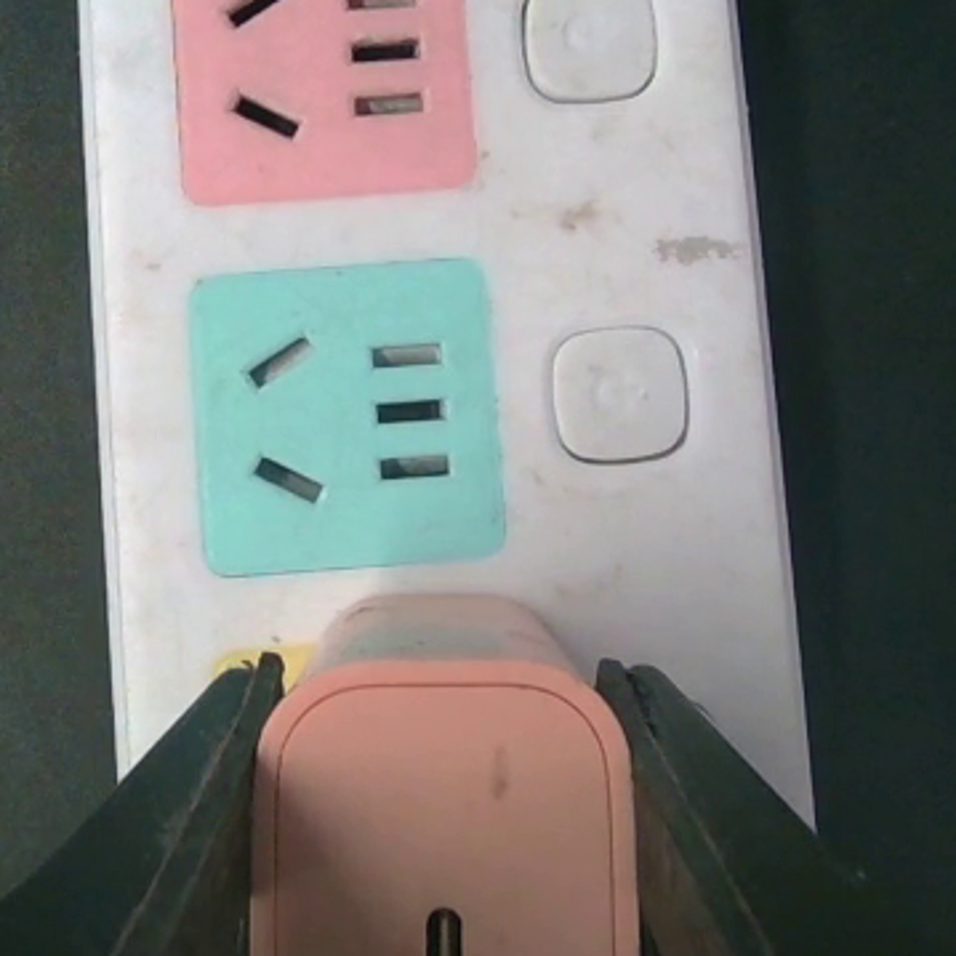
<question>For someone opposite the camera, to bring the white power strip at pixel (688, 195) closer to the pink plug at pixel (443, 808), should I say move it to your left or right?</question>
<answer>right</answer>
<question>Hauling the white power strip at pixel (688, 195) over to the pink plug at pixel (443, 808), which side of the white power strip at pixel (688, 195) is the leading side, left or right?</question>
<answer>left</answer>
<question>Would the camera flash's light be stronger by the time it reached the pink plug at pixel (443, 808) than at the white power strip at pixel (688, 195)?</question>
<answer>yes</answer>
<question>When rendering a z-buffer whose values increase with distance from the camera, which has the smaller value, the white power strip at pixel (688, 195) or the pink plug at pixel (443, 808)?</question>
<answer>the pink plug</answer>
